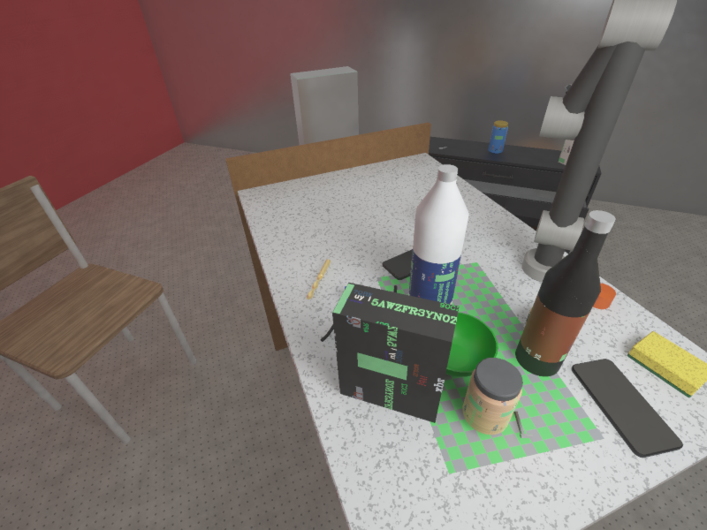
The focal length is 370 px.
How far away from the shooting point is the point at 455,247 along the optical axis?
0.637 meters

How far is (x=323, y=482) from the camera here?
1.290 meters

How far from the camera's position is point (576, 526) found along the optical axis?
18.88 inches

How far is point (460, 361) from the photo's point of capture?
673 mm

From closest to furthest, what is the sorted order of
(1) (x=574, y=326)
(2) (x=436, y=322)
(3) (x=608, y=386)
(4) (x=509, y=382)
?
(2) (x=436, y=322) < (4) (x=509, y=382) < (1) (x=574, y=326) < (3) (x=608, y=386)

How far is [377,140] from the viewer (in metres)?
1.296

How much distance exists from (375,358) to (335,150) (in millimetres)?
892

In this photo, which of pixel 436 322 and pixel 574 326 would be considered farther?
pixel 574 326

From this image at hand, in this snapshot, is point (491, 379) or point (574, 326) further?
point (574, 326)

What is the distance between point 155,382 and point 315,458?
30.94 inches

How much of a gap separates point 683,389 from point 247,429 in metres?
1.336

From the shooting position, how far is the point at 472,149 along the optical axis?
2.040 metres

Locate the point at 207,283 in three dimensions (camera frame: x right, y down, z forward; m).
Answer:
(-0.824, 0.107, 2.110)

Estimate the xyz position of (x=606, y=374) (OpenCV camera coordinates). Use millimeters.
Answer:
(431, 188, 638)

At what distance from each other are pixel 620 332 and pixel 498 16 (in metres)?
2.262

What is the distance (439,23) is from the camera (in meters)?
2.382

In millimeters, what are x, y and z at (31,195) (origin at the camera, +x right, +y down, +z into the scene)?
(-1112, -240, 1293)

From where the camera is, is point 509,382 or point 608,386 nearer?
point 509,382

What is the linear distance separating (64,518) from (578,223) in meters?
1.743

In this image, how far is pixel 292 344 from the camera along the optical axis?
2.362 feet

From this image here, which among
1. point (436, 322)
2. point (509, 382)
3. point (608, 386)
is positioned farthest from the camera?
point (608, 386)

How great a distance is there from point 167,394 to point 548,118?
5.439ft

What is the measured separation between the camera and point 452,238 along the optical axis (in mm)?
621
